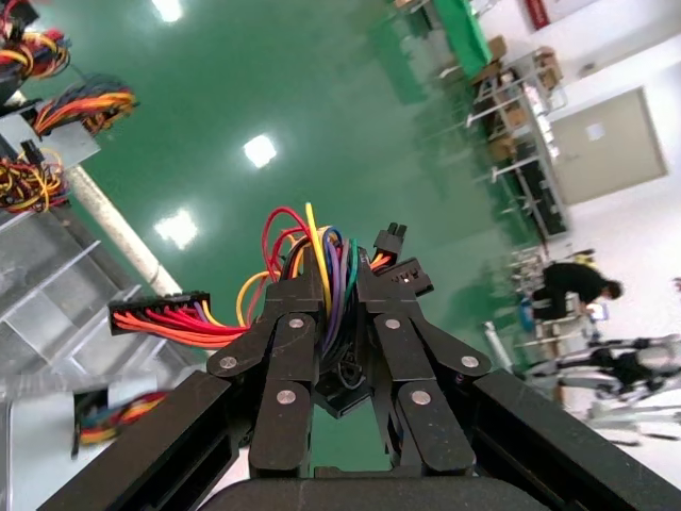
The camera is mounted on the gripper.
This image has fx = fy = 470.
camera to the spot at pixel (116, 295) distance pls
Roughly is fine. 2 feet
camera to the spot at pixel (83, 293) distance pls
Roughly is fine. 2 feet
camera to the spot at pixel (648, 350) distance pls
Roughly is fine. 15 feet
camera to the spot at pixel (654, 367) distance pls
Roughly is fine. 15 feet
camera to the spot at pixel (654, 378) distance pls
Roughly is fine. 15 feet
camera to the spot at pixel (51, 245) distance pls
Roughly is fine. 2 feet
